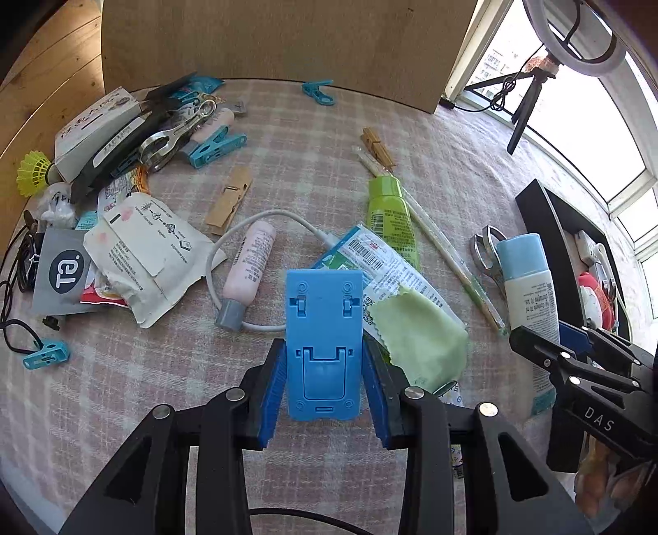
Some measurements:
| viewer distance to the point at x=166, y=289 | 13.6 centimeters |
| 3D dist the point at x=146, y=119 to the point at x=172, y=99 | 3.9 centimeters |
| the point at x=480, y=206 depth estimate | 23.5 centimeters |
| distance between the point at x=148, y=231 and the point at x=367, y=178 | 18.4 centimeters |
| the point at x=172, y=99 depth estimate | 17.7 centimeters |
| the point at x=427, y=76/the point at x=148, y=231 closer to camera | The point at x=148, y=231 |
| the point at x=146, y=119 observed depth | 16.1 centimeters |
